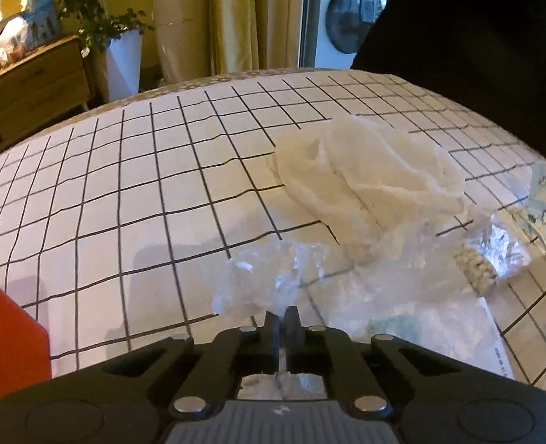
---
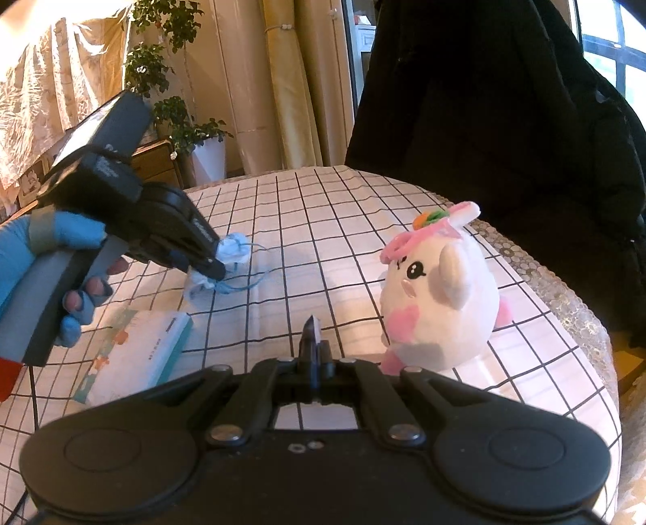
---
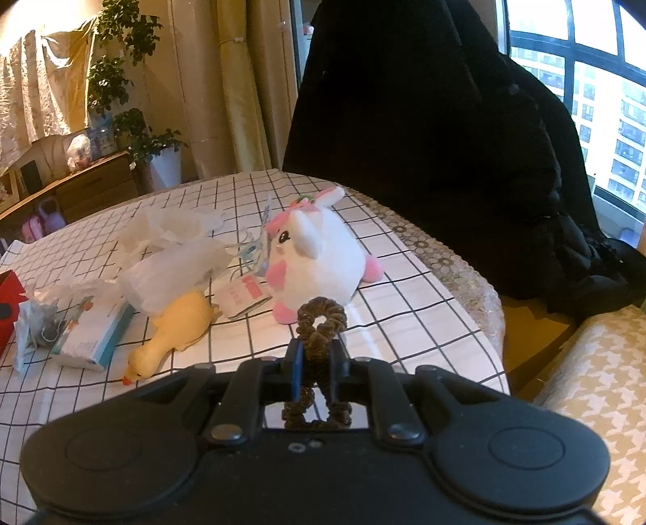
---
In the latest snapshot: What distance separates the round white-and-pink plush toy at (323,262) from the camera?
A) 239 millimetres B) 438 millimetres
A
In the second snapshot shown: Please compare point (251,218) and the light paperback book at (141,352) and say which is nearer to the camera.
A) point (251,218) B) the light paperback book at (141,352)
B
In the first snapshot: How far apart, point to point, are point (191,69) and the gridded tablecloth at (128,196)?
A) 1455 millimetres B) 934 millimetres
A
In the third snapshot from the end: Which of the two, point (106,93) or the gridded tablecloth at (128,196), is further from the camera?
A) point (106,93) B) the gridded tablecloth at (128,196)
A
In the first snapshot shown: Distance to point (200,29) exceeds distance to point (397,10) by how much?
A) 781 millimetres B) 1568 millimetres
A
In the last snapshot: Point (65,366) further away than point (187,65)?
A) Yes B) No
B
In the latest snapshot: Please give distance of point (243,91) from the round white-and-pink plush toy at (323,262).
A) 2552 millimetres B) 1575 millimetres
B
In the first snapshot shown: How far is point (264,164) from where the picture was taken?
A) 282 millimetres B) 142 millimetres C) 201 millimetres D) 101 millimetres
A
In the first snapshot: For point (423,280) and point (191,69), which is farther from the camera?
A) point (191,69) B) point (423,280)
A
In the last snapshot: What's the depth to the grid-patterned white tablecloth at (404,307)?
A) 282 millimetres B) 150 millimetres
A
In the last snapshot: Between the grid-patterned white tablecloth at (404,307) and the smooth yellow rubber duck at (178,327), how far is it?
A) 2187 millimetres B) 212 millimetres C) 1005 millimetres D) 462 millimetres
B
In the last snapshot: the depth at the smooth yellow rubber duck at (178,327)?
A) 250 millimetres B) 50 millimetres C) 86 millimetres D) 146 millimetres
A
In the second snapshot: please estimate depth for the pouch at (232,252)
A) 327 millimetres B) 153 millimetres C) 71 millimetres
A
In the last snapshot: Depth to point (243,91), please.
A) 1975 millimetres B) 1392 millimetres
B
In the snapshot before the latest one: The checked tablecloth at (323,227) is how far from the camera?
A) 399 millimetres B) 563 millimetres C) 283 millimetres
A
